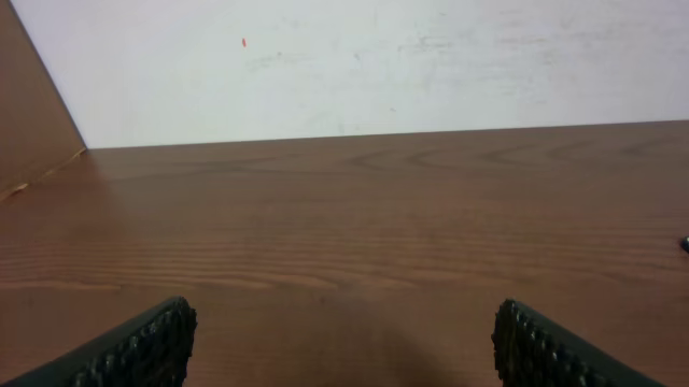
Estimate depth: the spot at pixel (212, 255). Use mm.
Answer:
~369mm
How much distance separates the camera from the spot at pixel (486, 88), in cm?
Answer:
~55.7cm
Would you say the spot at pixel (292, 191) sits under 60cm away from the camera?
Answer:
yep
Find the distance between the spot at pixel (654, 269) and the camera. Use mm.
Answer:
~312mm
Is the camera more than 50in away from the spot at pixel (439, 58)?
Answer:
nope
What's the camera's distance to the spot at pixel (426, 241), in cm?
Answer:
~36.5cm
